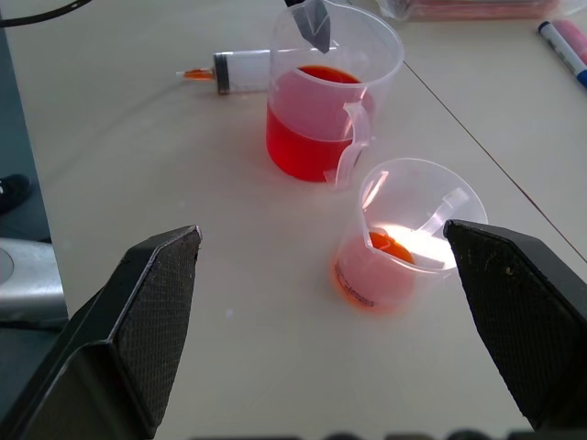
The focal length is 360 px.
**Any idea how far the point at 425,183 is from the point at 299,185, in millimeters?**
Looks like 110 millimeters.

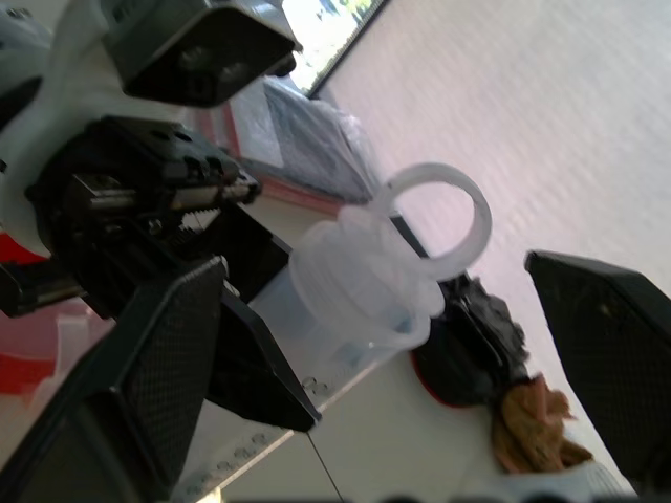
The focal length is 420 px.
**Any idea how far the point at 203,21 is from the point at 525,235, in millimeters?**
Looks like 798 millimeters.

